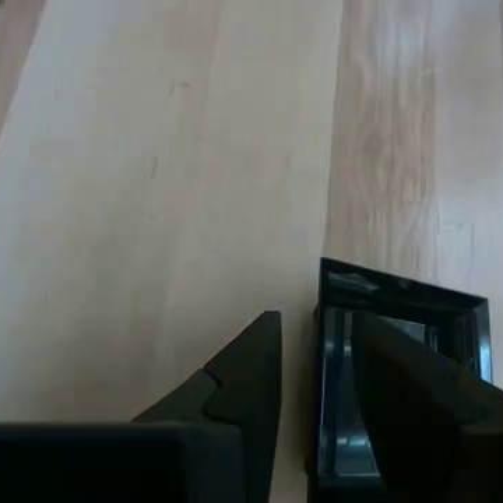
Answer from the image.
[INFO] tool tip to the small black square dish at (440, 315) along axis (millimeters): 19
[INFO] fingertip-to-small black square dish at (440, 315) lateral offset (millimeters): 36 right
